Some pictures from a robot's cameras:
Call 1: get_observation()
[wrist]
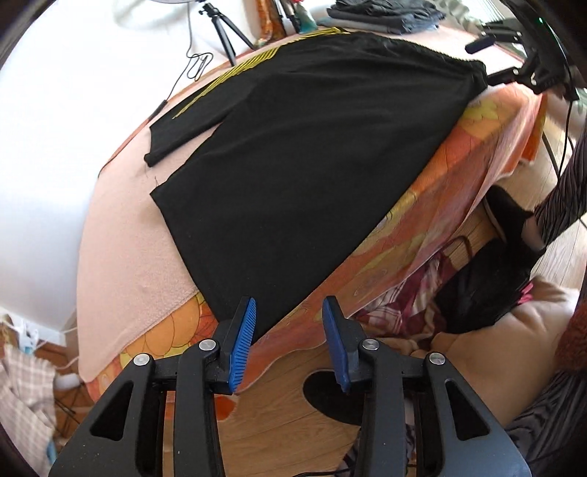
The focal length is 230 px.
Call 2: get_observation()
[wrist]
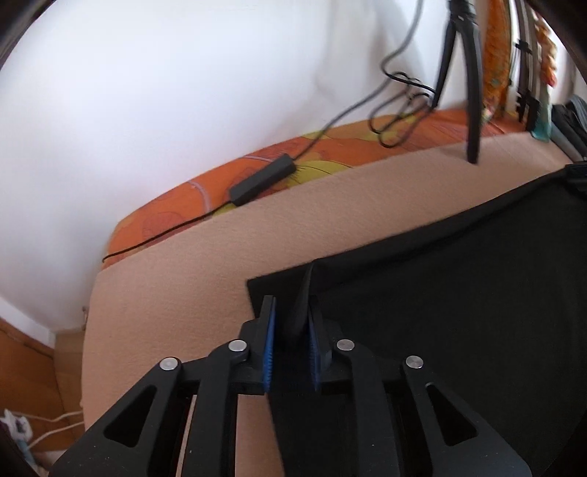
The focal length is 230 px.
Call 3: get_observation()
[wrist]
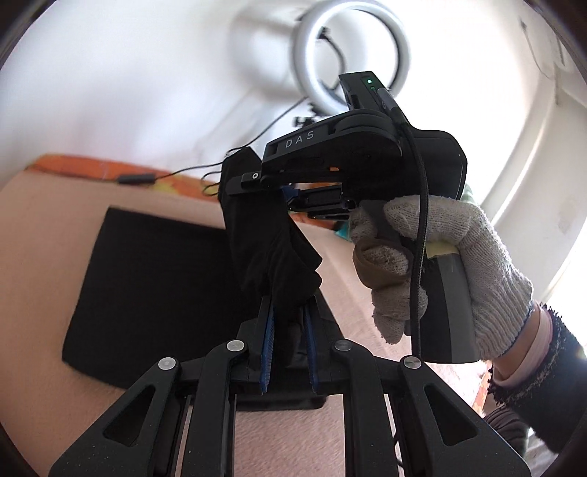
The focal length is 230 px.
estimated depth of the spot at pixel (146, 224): 23.7 centimetres
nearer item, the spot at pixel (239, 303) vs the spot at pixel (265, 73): the spot at pixel (239, 303)
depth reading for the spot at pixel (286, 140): 12.7 centimetres
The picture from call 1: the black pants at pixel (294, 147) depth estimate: 17.6 centimetres
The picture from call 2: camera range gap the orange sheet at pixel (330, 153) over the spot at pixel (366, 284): 8.9 centimetres
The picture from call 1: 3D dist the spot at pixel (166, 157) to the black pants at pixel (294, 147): 20.7 centimetres
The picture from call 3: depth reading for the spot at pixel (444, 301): 9.2 centimetres
